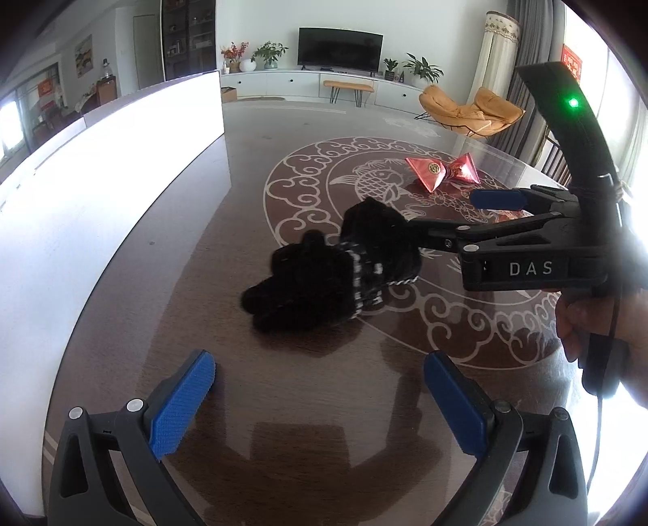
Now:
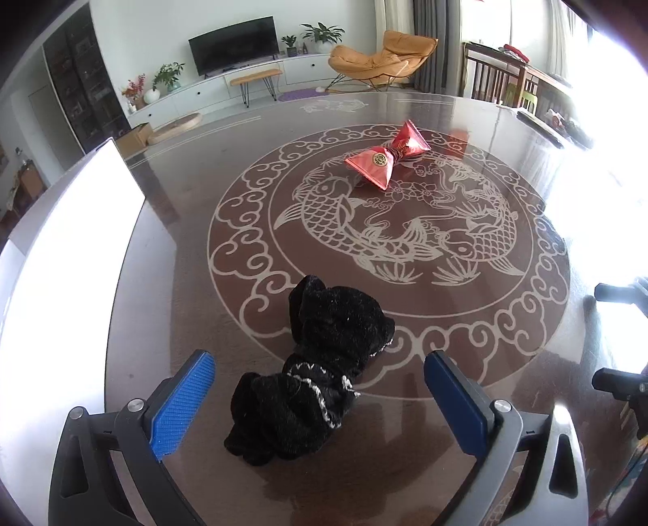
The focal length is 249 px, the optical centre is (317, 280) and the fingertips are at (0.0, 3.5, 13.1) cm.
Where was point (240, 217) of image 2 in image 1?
[304, 168]
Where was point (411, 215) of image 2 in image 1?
[445, 216]
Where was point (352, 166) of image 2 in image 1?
[409, 164]
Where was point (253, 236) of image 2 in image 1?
[310, 182]
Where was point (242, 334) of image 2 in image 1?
[273, 239]
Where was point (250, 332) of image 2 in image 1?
[280, 240]
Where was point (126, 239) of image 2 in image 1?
[195, 154]
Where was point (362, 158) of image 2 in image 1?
[420, 162]
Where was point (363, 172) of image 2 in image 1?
[417, 173]
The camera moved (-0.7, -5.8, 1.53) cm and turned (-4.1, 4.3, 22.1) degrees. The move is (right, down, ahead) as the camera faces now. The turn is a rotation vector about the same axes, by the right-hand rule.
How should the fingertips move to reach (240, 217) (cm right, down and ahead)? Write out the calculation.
Match in image 1: (304, 168)
Lens distortion: too large to triangulate
Depth by eye ~ 21.1 cm
Right of the camera ~ -7.0 cm
Down from the camera ~ -5.7 cm
Offset = (right, down, depth) - fingertips = (-7.0, -5.7, 21.1) - (0.0, 3.5, 13.1) = (-7.0, -9.2, 8.0) cm
Between the fingers? no
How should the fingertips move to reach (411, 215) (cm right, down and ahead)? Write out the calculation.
Match in image 1: (445, 216)
Lens distortion: too large to triangulate
Depth by eye ~ 19.2 cm
Right of the camera ~ 7.8 cm
Down from the camera ~ -5.5 cm
Offset = (right, down, depth) - fingertips = (7.8, -5.5, 19.2) - (0.0, 3.5, 13.1) = (7.8, -9.0, 6.1) cm
Between the fingers? no
